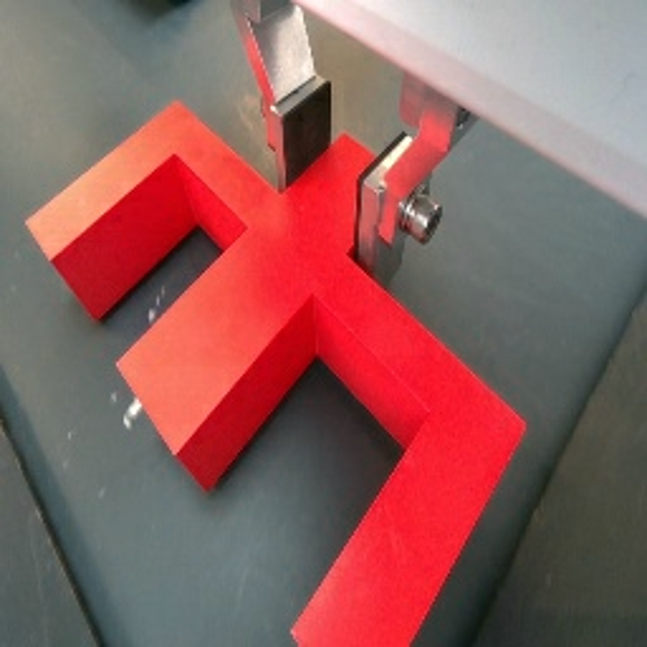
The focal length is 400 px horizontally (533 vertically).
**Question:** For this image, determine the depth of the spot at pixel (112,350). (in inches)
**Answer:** 6.2 in

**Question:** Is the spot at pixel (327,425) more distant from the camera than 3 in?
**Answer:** yep

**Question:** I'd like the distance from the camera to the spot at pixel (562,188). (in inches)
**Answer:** 7.3 in

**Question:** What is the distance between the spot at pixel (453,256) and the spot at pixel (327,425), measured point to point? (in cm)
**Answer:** 8.0 cm

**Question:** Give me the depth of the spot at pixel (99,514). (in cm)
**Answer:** 13.2 cm

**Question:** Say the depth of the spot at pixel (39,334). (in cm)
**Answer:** 16.0 cm

